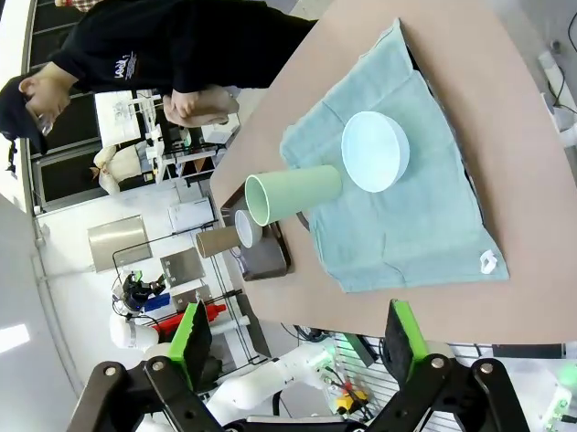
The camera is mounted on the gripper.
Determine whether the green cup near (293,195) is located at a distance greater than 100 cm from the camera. no
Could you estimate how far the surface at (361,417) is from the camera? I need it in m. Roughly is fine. 0.95
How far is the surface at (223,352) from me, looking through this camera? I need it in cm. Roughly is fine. 477
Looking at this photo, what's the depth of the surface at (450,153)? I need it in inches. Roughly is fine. 15
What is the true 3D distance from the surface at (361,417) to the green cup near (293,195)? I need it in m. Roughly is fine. 0.85
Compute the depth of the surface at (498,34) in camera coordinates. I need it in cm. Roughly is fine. 28
